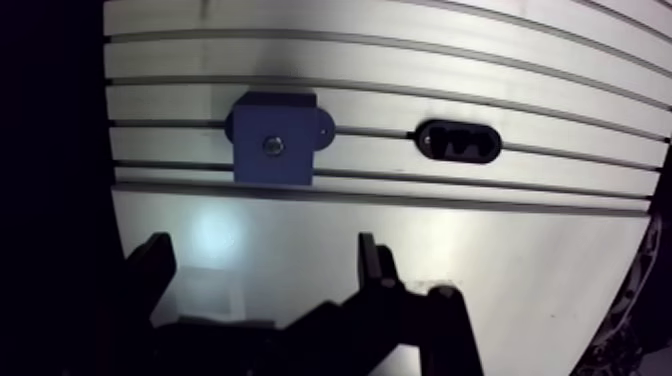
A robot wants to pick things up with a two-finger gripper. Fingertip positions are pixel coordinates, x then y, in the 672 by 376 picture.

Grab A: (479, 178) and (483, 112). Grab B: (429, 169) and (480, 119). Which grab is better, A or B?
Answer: A

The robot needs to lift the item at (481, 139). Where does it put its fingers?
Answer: [[463, 181], [474, 108]]

